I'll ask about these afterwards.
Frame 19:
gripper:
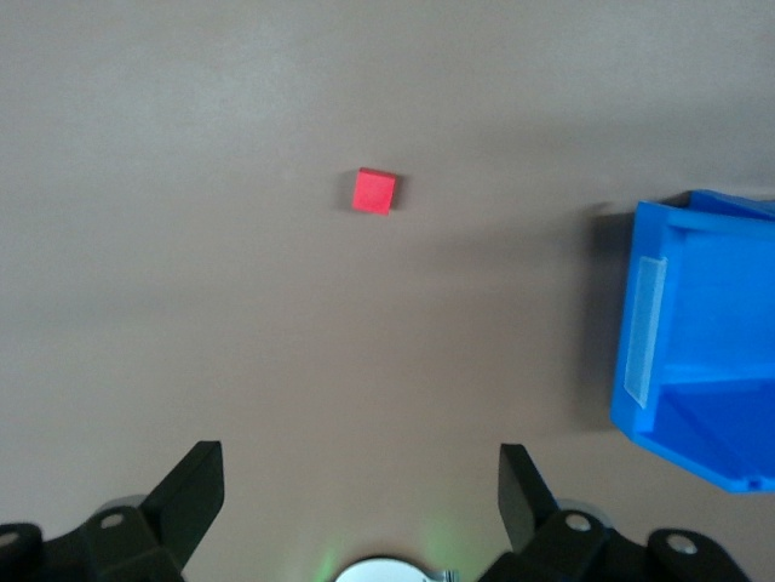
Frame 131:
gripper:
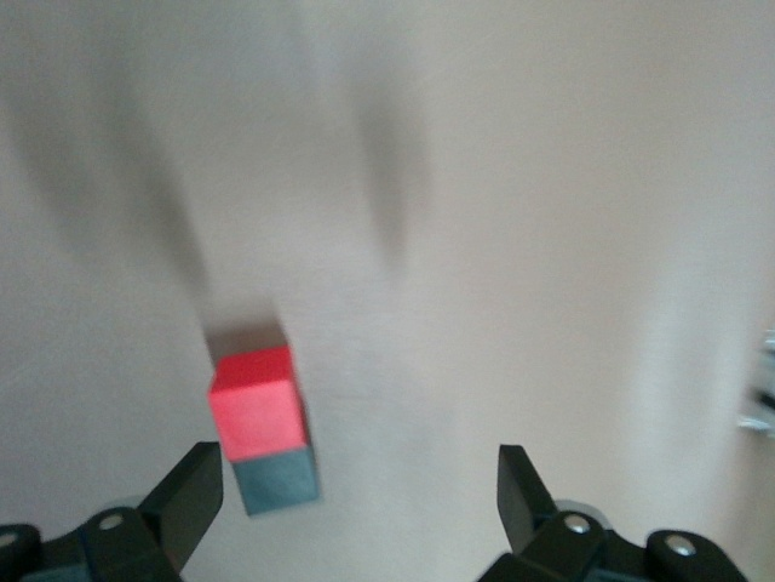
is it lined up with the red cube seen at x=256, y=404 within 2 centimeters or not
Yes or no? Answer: No
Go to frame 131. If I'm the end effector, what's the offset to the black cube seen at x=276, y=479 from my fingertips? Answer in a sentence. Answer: The displacement from the fingertips to the black cube seen at x=276, y=479 in the end-effector frame is 3.5 centimeters left, 1.3 centimeters down and 2.1 centimeters forward.
